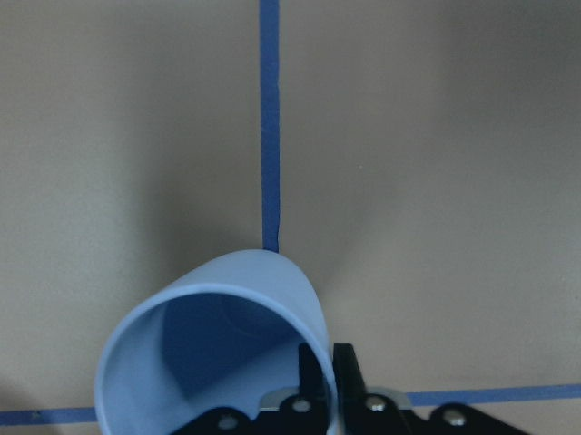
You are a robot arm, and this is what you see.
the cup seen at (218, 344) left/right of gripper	left
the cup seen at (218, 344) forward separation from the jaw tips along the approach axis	0.055 metres
